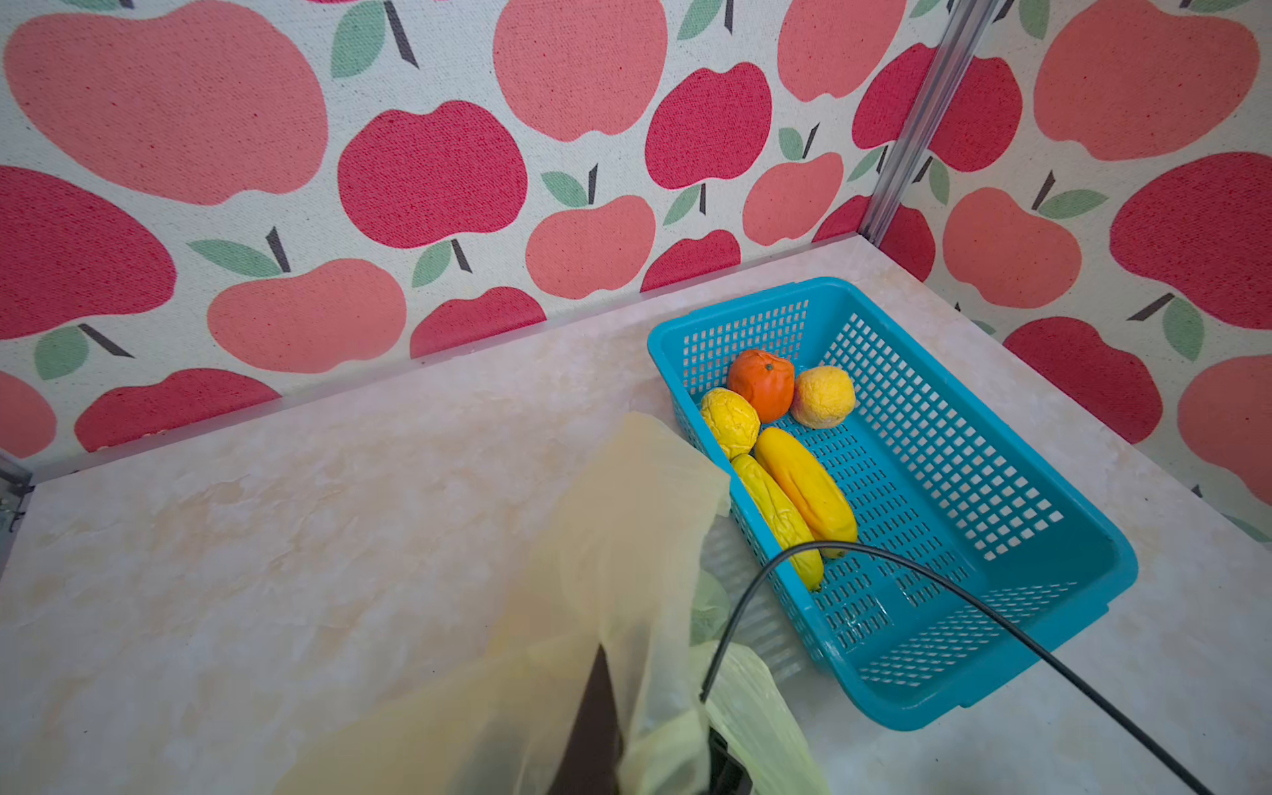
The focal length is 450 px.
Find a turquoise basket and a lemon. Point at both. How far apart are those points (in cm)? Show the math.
Turquoise basket: pixel (956, 495), depth ≈ 43.5 cm
Lemon: pixel (731, 415), depth ≈ 44.3 cm
Difference across the image ≈ 23.1 cm
Depth difference = 44.3 - 43.5 = 0.8 cm
Distance = √(difference across the image² + depth difference²) = √(23.1² + 0.8²) = 23.1 cm
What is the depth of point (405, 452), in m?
0.482
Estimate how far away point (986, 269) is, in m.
0.671
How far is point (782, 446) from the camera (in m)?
0.446
